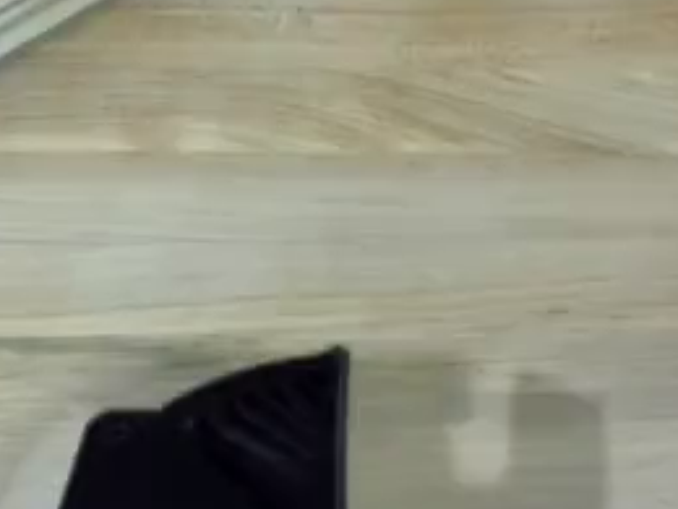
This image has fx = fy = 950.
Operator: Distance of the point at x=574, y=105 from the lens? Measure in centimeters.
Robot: 50.2 centimeters
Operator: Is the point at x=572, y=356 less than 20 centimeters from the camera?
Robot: no
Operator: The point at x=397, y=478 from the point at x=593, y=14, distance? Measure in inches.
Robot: 10.5 inches
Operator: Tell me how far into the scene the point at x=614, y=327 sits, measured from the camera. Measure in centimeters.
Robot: 47.5 centimeters
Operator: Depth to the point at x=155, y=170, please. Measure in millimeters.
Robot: 479 millimeters
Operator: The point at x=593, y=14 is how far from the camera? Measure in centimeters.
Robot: 51.6 centimeters
